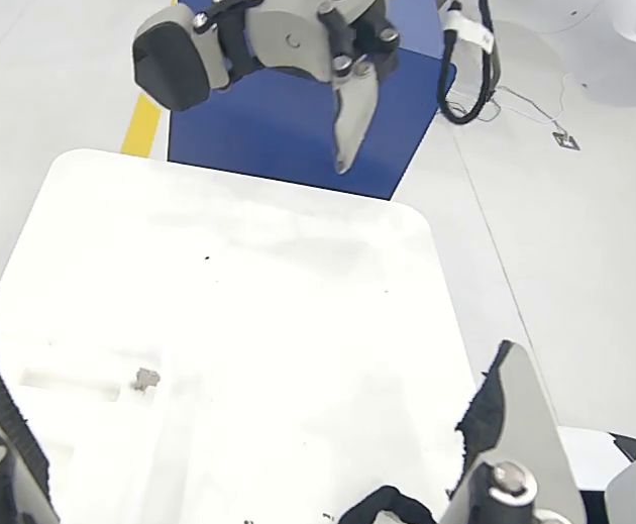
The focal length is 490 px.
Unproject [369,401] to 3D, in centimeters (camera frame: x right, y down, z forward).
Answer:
(6.2, 16.5, 57.2)

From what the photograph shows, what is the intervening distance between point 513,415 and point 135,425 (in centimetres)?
41.8

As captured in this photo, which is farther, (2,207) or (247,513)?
(2,207)

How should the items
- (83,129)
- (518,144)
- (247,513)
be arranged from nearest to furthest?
(247,513) < (83,129) < (518,144)

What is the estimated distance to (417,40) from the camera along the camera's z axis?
0.780 meters

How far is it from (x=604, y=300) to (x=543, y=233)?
352mm

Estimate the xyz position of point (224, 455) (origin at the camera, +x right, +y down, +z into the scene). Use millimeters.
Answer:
(-94, 199, 471)

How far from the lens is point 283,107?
0.788 meters

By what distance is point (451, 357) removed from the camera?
657 millimetres

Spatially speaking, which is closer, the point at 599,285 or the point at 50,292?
the point at 50,292

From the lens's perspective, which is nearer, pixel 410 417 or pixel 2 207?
pixel 410 417

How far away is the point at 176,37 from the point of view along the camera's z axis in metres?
0.278

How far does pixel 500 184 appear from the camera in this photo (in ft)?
7.491

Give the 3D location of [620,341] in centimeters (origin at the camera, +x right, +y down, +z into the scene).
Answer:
(107.8, 28.7, 183.0)

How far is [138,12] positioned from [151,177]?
2.001 m

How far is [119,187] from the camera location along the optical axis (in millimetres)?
696

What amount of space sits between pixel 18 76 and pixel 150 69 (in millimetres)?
1927

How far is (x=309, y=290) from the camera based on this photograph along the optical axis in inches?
26.28

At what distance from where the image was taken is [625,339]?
6.051 ft

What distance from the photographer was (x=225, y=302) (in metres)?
0.611

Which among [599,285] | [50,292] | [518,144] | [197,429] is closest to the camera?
[197,429]

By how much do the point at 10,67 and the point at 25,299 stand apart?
68.26 inches

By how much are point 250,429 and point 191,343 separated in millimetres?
126
